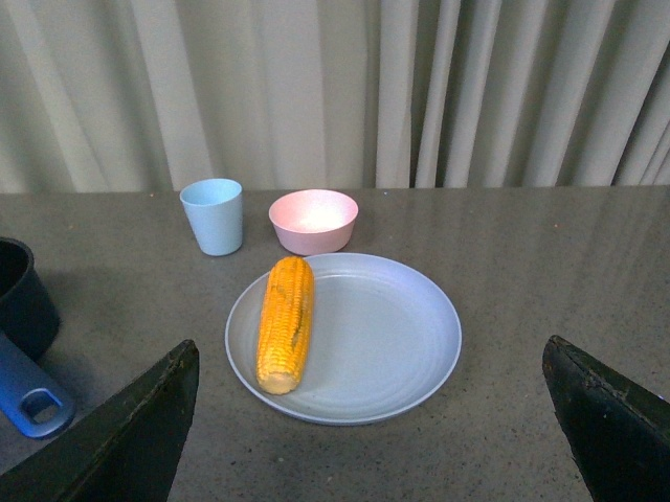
### the corn seen at [285, 329], width
(Unit: m)
0.046 m

### camera to the pink bowl seen at [312, 220] distance pls
(Unit: m)
0.602 m

### I'd like the distance from the camera to the plate seen at [384, 345]. (Unit: m)
0.405 m

